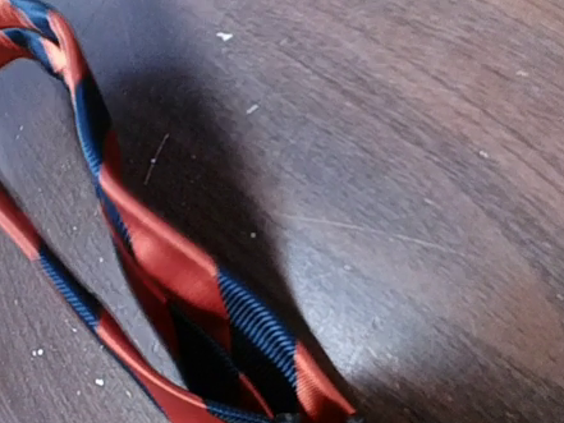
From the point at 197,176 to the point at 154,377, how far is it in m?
0.058

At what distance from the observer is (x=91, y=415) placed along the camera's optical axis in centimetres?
15.3

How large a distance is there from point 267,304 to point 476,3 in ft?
0.294

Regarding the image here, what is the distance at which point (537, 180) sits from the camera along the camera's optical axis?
0.253 feet

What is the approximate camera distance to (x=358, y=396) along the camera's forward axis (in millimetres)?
95

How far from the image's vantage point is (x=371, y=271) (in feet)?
0.314

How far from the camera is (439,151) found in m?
0.089

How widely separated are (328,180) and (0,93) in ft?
0.736

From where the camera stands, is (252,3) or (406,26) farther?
(252,3)

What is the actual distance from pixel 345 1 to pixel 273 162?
46 millimetres

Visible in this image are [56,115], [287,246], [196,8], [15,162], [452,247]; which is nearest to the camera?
[452,247]

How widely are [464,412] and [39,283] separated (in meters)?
0.178

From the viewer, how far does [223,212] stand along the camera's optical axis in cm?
11.9

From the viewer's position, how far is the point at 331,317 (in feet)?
0.329

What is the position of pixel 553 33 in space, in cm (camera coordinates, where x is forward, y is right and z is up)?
(7.5, 5.8, 3.8)

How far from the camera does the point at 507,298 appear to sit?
0.079m

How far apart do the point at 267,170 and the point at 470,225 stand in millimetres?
52

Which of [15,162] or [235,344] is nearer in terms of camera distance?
[235,344]

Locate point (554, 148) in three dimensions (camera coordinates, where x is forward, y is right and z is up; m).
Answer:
(0.075, 0.055, 0.013)

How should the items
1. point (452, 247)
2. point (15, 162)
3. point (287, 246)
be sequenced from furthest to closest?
1. point (15, 162)
2. point (287, 246)
3. point (452, 247)

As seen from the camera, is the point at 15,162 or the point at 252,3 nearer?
the point at 252,3

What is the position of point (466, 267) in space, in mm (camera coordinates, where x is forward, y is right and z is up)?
(85, 38, -12)

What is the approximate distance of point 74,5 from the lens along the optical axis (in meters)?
0.176
